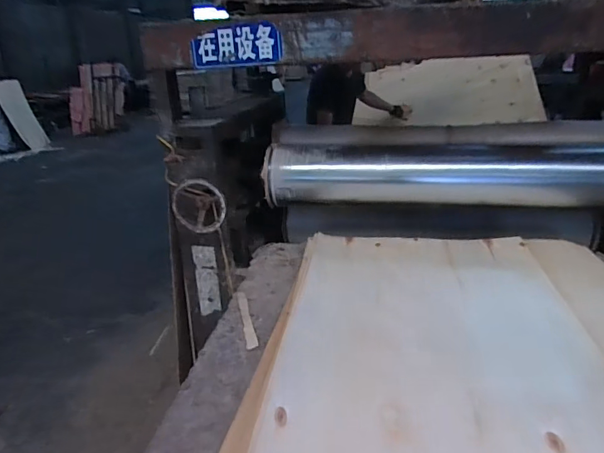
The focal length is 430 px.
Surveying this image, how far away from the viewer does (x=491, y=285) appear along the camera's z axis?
1064 millimetres

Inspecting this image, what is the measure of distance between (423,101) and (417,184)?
5.042 feet

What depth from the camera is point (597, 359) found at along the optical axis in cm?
82.0

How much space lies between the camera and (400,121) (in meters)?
2.539

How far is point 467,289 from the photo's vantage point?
3.495ft

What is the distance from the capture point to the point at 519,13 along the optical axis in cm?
95.7

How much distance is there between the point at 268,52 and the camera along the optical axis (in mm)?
1067

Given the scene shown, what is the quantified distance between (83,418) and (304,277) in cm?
133.5

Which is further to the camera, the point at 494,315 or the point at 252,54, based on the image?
the point at 252,54

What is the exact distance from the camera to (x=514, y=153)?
1315mm

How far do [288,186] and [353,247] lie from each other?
0.946 feet

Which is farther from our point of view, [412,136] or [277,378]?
[412,136]

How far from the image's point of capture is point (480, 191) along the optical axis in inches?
53.44

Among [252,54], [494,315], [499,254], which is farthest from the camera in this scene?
[499,254]

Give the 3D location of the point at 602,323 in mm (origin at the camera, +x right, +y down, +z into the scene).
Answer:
(633, 204, 908)

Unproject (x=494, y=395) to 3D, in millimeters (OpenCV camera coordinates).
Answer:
(335, 293, 750)

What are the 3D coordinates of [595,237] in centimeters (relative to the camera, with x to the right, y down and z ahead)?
(94.5, 3.5, 139.0)

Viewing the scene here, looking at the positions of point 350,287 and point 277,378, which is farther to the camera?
point 350,287

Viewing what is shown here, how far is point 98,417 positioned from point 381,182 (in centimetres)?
151.7

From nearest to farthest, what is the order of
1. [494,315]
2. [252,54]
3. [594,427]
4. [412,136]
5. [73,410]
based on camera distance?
[594,427] < [494,315] < [252,54] < [412,136] < [73,410]

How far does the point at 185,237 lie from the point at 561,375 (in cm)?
101.7

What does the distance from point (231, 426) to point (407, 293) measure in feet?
1.726

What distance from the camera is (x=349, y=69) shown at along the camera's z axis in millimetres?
2262
